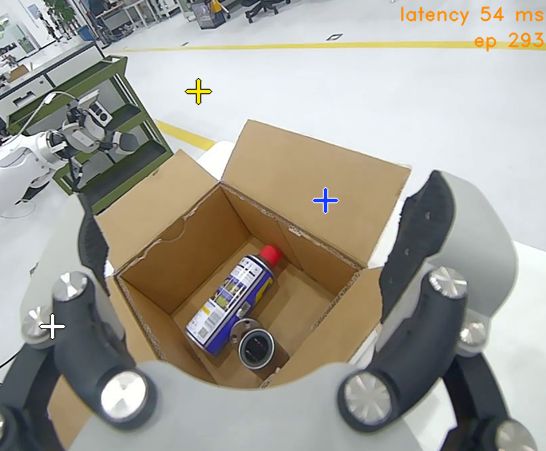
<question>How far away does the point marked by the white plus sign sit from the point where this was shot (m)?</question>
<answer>0.07</answer>
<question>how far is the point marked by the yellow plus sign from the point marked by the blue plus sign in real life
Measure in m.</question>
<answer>2.93</answer>
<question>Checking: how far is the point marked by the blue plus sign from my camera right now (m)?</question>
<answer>0.41</answer>
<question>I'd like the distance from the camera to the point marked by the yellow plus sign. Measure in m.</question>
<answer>2.94</answer>
